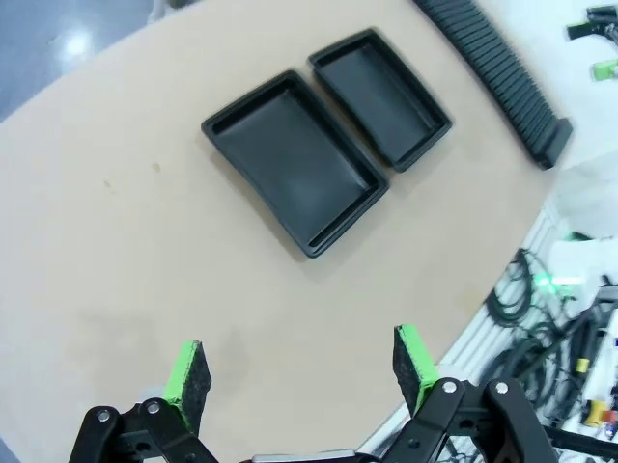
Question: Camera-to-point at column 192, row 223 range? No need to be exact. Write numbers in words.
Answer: Thirty-six centimetres

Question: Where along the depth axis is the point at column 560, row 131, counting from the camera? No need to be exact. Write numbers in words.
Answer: Fifty-five centimetres

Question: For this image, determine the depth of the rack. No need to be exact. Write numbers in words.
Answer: Fifty-four centimetres

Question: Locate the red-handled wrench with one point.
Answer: Not in view

